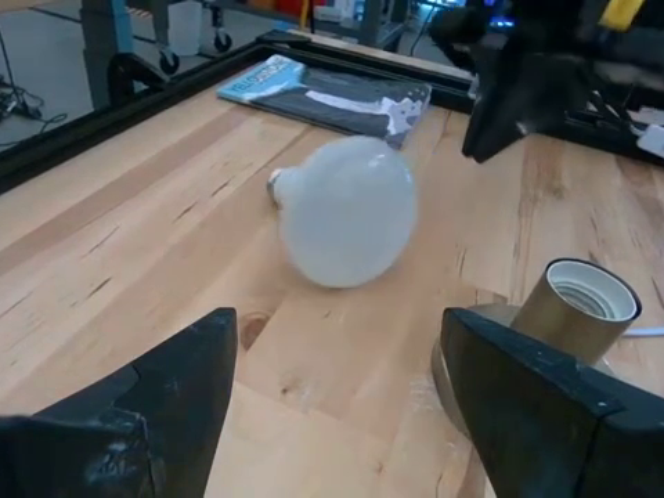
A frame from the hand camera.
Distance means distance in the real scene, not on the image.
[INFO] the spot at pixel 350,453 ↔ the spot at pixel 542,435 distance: 15.4 cm
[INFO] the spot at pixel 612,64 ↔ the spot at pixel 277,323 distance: 24.6 cm
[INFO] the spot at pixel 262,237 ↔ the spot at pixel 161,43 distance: 244.6 cm
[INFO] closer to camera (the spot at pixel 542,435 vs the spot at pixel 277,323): the spot at pixel 542,435
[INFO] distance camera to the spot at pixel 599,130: 52.7 cm
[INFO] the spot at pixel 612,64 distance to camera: 27.0 cm
